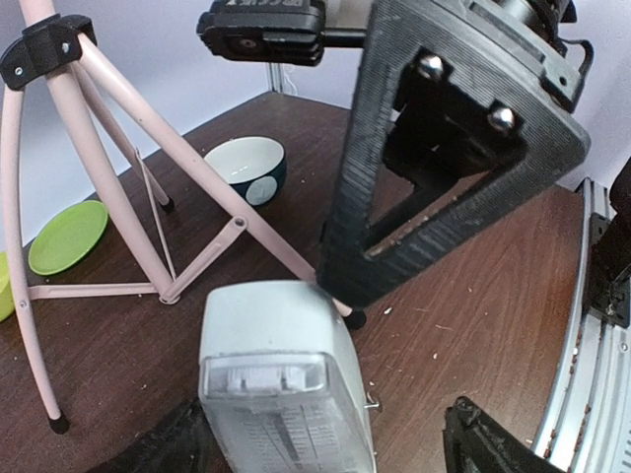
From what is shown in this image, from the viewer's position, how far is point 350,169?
0.08 m

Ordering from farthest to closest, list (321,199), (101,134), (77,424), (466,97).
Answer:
(101,134) → (321,199) → (77,424) → (466,97)

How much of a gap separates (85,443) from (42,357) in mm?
132

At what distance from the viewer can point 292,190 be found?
0.45 m

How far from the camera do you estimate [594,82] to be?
36.2 centimetres

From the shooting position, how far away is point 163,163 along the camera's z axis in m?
0.53

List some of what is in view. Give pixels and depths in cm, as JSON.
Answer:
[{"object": "white-and-dark bowl", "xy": [247, 168], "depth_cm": 44.9}]

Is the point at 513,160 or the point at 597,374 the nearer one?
the point at 513,160

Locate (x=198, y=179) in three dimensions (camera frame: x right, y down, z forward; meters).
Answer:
(-0.075, -0.040, 0.186)

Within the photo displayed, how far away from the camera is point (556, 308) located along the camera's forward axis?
30.0cm

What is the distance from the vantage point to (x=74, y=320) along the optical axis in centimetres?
31.2

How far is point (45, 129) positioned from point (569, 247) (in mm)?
805

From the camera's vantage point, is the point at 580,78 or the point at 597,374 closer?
the point at 580,78

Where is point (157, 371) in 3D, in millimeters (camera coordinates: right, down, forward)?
(-160, 119, 276)

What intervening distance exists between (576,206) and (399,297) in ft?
1.14

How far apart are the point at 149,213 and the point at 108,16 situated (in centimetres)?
35.9

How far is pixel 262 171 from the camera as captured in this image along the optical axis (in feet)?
1.43

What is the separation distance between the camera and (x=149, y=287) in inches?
11.18
